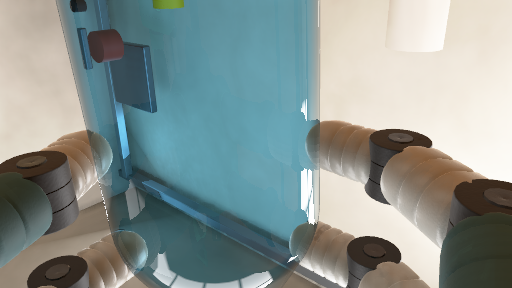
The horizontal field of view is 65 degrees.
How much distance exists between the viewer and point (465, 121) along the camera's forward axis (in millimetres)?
1228

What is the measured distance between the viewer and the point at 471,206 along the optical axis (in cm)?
7.6

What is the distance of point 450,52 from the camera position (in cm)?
119.6

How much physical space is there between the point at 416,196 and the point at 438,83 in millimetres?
1284

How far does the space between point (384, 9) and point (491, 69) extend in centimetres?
36.5

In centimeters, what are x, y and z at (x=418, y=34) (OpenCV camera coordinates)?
(28.7, -19.4, 71.7)

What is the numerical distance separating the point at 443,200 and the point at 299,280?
6.391 ft

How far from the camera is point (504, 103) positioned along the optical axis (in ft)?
3.752

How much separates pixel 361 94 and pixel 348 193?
408 millimetres

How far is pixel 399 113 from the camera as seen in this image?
1.360m

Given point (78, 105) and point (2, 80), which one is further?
point (78, 105)

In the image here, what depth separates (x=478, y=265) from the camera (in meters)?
0.062

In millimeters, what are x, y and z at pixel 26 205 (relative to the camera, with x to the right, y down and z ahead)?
(-50, 13, 89)

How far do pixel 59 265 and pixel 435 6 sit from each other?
2.420ft

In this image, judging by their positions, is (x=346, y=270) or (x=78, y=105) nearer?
(x=346, y=270)

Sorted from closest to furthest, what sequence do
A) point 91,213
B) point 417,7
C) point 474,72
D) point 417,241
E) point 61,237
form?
point 417,7
point 474,72
point 417,241
point 61,237
point 91,213

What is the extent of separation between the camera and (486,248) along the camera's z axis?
0.212ft

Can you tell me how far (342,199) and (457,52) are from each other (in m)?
0.707

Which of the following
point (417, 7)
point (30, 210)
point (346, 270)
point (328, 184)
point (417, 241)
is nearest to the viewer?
point (30, 210)

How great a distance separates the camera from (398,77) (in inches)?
52.13

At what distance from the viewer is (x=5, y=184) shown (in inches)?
3.48

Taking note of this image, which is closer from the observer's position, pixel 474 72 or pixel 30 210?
pixel 30 210

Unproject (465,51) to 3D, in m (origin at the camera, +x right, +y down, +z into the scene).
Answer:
(0.604, -0.267, 1.169)
